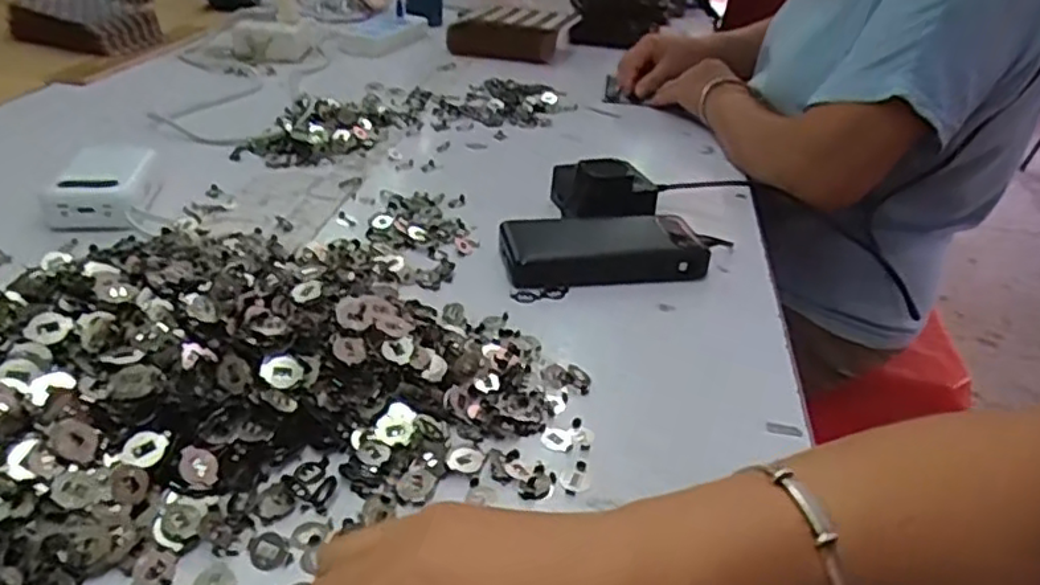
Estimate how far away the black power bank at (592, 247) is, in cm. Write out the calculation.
Opposite edges: (501, 255), (708, 247)
Actual size ~ 16.3 cm
Size in pixels = sqrt((708 - 501)**2 + (255 - 247)**2) = 207 px
Focal length ~ 750 px
Depth = focal length * actual size / size in pixels = 750 * 16.3 / 207 = 59.1 cm
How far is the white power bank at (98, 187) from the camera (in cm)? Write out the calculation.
Opposite edges: (42, 192), (149, 192)
Actual size ~ 8.9 cm
Size in pixels = 149 - 42 = 107 px
Depth = focal length * actual size / size in pixels = 750 * 8.9 / 107 = 62.4 cm
